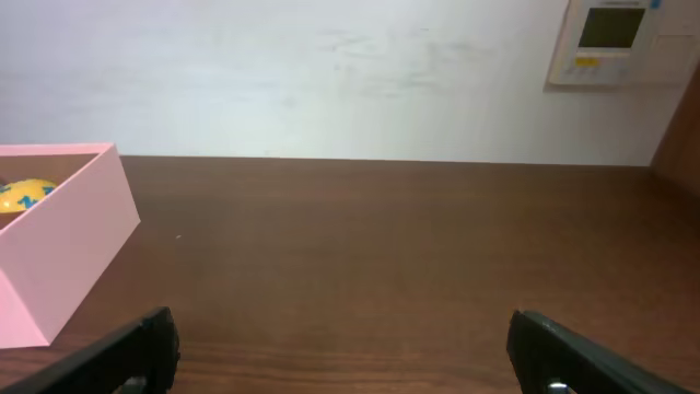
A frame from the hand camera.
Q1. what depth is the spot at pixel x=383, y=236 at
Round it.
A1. 43 centimetres

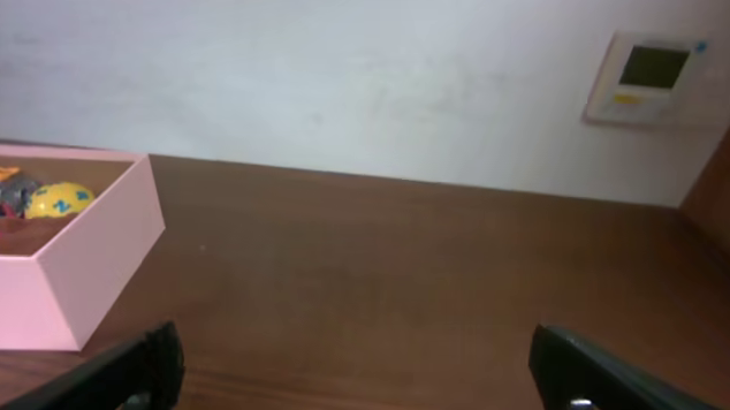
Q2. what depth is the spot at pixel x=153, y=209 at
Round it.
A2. 44 centimetres

